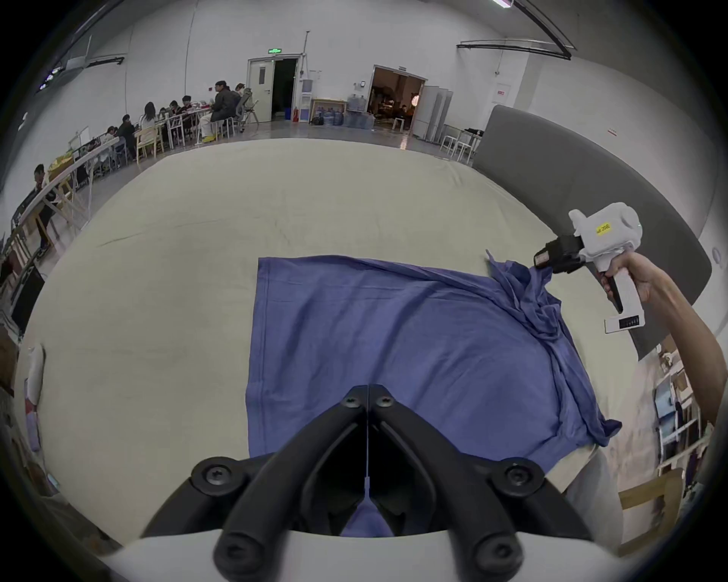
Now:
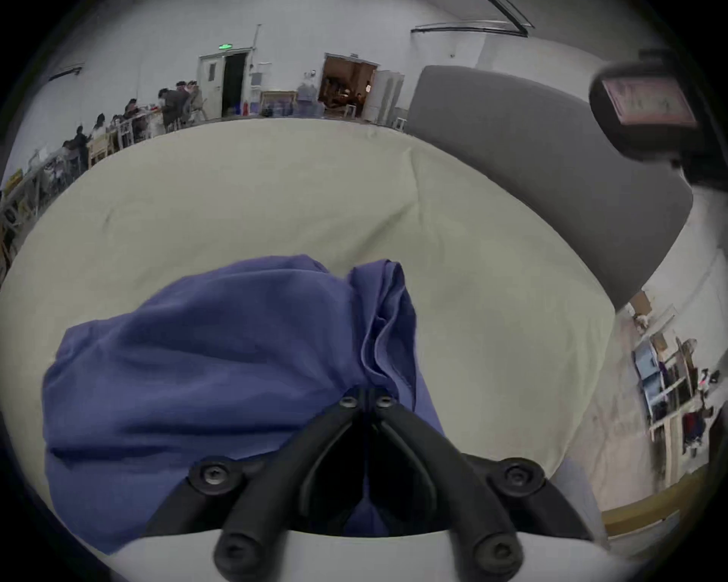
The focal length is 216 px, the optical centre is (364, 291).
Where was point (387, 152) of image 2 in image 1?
[489, 212]
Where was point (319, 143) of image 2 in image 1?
[438, 199]
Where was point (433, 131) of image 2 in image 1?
[507, 176]
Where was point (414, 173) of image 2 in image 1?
[519, 245]
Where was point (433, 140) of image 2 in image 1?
[506, 185]
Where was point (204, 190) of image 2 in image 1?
[393, 260]
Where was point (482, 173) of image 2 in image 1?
[550, 228]
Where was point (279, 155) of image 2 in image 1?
[423, 217]
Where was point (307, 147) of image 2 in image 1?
[435, 206]
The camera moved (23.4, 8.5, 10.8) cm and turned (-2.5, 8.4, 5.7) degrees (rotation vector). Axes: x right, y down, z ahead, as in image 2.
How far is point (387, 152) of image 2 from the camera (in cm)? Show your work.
In image 1: (489, 212)
Lens distortion: too large to triangulate
Estimated depth ≈ 56.4 cm
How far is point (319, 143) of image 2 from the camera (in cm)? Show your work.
In image 1: (438, 199)
Lens distortion: too large to triangulate
Estimated depth ≈ 50.0 cm
